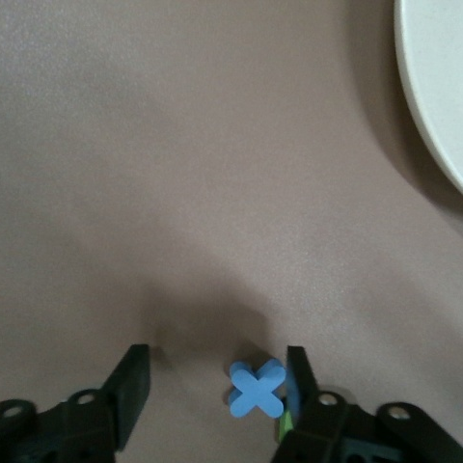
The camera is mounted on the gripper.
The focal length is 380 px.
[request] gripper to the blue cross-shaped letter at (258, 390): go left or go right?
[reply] right
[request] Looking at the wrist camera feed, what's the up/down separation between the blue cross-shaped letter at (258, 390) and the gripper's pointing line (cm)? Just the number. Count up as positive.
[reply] -0.4
